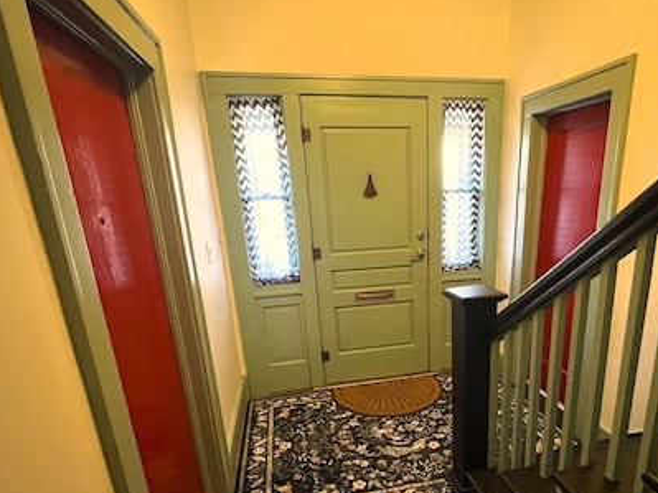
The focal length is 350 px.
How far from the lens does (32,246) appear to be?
2.29 feet

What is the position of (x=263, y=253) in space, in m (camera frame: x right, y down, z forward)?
(-0.40, 0.04, 2.53)

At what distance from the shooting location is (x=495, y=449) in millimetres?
1409

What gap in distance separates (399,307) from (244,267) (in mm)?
1120

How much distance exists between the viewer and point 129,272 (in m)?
1.25

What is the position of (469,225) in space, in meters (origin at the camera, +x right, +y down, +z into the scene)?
(1.07, -0.16, 2.49)

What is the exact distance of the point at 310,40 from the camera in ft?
7.28

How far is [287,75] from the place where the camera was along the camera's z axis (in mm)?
2237

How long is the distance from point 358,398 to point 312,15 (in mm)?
2518

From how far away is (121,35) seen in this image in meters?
1.13

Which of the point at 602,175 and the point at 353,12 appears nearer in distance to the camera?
the point at 602,175

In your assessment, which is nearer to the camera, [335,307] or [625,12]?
[625,12]

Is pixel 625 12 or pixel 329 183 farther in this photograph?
pixel 329 183

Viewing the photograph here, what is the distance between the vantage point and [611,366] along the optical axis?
1524mm

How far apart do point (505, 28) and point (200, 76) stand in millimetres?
1962

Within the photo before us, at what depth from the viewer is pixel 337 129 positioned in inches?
90.9

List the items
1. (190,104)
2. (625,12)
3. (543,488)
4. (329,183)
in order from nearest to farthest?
(543,488), (625,12), (190,104), (329,183)

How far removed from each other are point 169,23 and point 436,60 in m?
1.52

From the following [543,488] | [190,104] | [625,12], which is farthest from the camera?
[190,104]

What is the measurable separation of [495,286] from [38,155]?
259 centimetres

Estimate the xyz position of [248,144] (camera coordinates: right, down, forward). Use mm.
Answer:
(-472, -654, 2383)

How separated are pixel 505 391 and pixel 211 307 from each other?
1450 millimetres

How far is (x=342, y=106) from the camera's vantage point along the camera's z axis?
7.48ft
